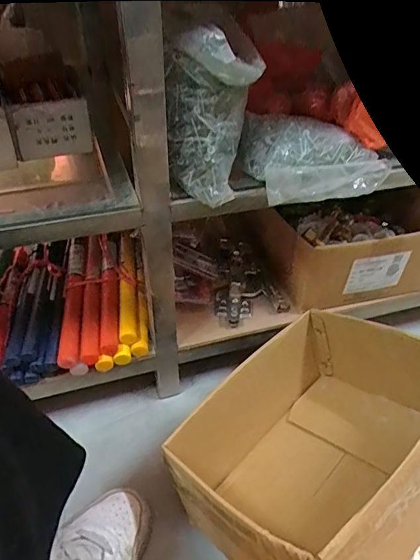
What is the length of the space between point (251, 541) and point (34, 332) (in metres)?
0.36

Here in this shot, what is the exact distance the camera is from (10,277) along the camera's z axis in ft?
2.08

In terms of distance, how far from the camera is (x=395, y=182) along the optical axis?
0.51 m

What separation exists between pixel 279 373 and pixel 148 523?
24.6 centimetres

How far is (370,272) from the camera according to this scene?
0.61m

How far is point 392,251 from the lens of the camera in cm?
59.1

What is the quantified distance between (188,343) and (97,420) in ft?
0.59

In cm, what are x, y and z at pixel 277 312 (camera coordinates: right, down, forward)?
(9.9, 4.8, 64.9)

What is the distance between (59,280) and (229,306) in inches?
9.64

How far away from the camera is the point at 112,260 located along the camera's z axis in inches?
27.22

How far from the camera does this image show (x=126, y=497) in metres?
0.52

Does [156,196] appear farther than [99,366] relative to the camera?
No

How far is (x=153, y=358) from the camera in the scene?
0.60 m

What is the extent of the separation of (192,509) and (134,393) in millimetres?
232

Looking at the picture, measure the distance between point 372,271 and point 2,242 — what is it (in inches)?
18.18

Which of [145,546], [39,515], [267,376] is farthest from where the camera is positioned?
[267,376]

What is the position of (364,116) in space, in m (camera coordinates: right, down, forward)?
(0.165, -0.175, 0.477)

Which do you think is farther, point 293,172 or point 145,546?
point 145,546

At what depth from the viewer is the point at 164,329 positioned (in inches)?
22.56

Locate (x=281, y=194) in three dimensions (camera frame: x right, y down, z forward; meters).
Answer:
(0.070, -0.084, 0.437)

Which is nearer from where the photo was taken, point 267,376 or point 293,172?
point 293,172

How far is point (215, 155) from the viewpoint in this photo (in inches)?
16.77

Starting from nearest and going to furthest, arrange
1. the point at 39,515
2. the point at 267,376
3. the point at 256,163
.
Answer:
1. the point at 39,515
2. the point at 256,163
3. the point at 267,376
